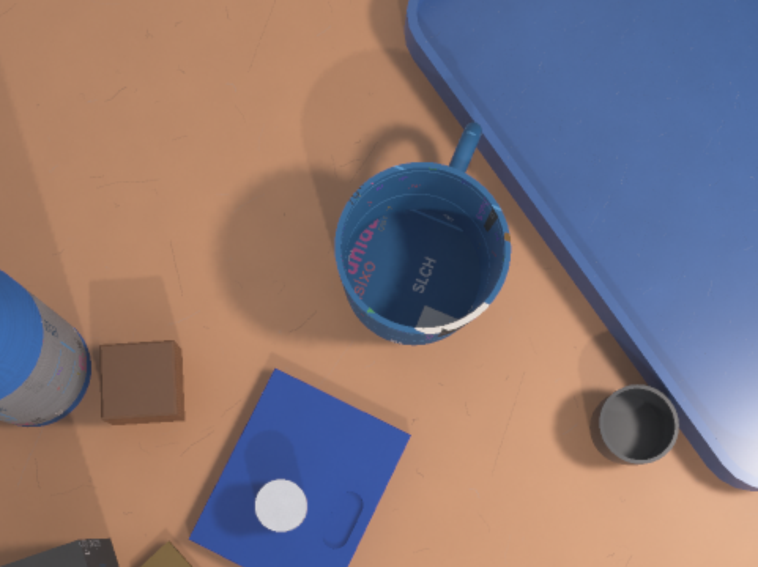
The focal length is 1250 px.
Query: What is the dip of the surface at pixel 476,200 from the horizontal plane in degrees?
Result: 86 deg
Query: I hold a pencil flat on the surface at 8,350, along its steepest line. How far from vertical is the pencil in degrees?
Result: 26 deg
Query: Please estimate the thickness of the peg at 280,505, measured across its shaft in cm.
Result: 3 cm
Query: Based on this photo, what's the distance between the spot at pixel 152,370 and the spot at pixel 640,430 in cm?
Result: 29 cm
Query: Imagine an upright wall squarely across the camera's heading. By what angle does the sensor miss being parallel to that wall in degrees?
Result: 79 deg
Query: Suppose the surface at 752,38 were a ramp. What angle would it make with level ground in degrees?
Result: 0 deg
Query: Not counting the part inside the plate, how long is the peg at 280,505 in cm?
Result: 3 cm
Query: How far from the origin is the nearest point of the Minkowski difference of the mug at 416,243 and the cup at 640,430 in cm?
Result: 9 cm
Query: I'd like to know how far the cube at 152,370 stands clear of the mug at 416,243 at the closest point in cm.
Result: 10 cm
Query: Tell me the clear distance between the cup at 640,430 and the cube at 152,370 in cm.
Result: 24 cm
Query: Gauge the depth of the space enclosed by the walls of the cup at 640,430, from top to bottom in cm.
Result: 3 cm
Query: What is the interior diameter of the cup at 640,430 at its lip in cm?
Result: 4 cm
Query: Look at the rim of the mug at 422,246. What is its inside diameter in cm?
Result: 9 cm
